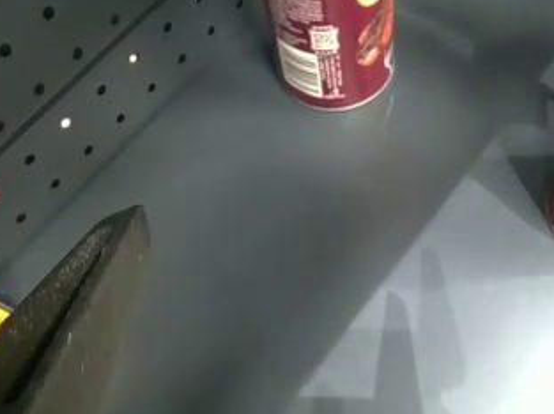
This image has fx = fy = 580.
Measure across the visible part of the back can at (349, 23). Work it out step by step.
True size ≈ 6.1 cm
Edges: (271, 23), (393, 23)
Size in pixels = 393 - 271 = 122 px
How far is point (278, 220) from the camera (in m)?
0.295
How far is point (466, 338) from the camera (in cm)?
26.5
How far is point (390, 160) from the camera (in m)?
0.306
